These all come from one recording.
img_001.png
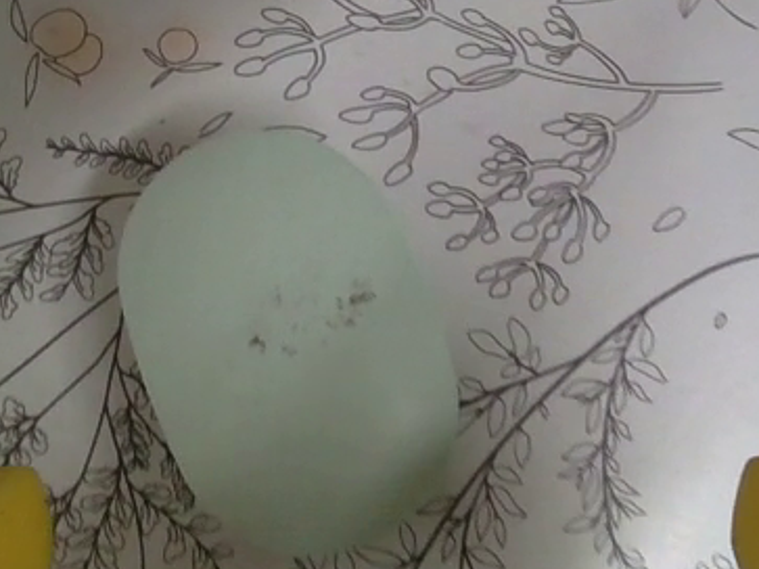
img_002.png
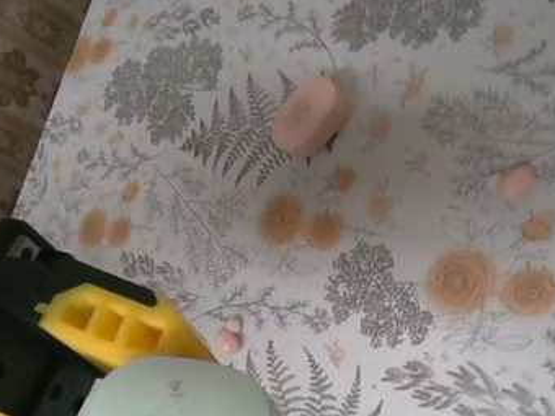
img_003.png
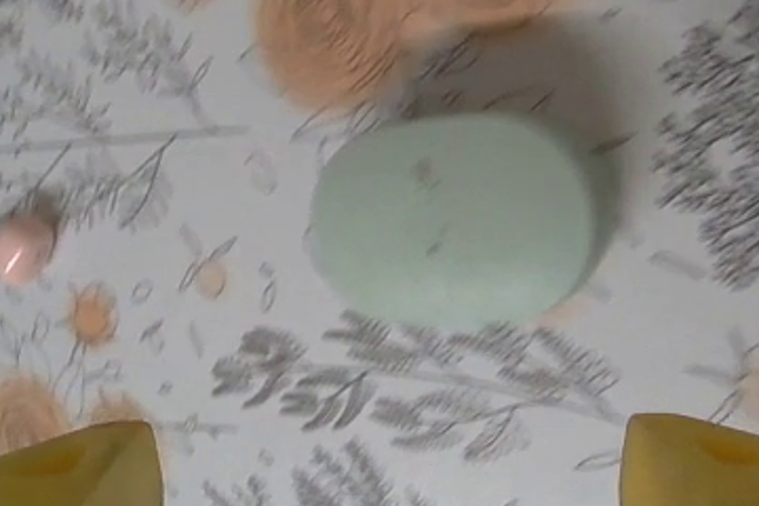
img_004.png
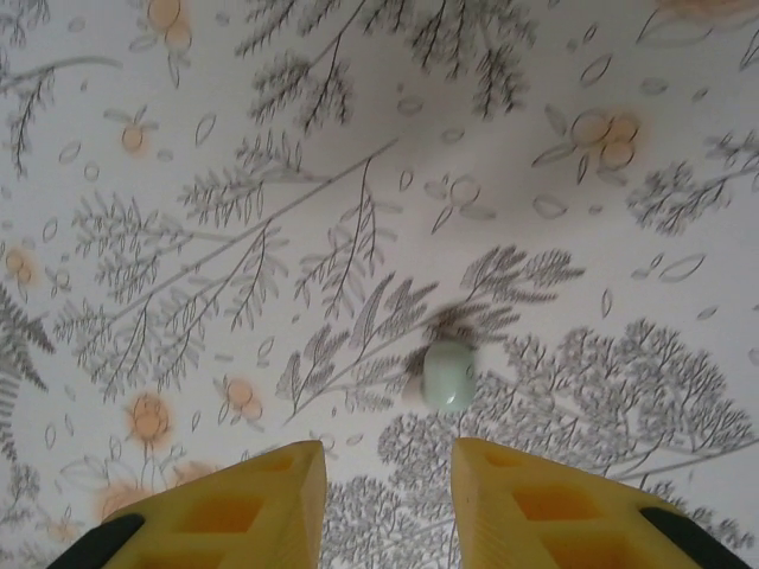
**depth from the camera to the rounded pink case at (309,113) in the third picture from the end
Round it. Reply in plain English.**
The distance from the camera to the rounded pink case at (309,113) in the third picture from the end is 46cm.

